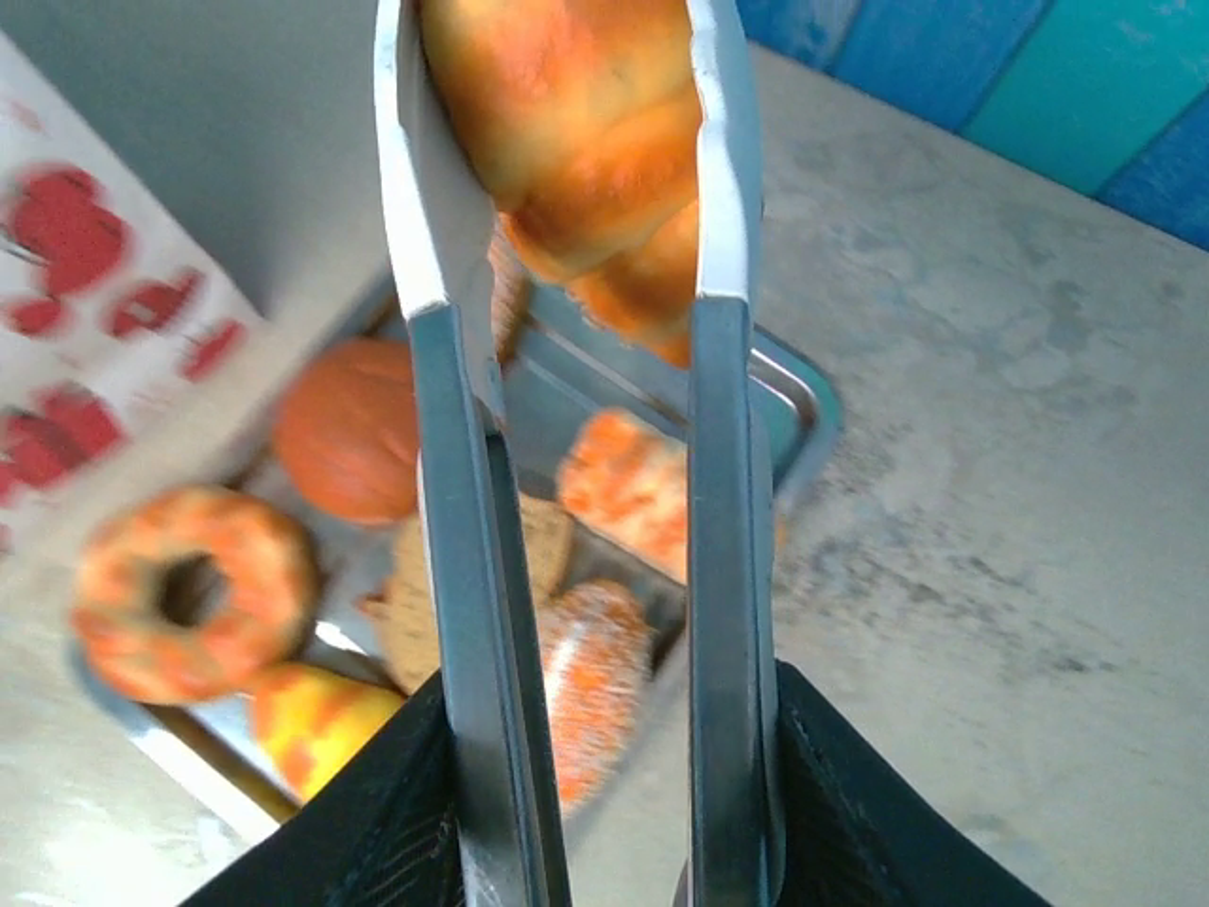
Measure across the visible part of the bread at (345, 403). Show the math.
Actual size ≈ 8.9 cm
Edge pixels: (345, 342), (345, 518)
Size in pixels = 518 - 342 = 176 px
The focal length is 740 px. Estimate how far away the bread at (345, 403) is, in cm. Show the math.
Depth = focal length · actual size / size in pixels = 740 · 8.9 / 176 = 37.4 cm
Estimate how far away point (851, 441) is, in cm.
40.9
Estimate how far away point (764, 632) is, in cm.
8.3
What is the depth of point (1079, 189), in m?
0.474
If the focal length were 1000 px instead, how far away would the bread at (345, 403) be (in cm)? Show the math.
Depth = focal length · actual size / size in pixels = 1000 · 8.9 / 176 = 50.6 cm
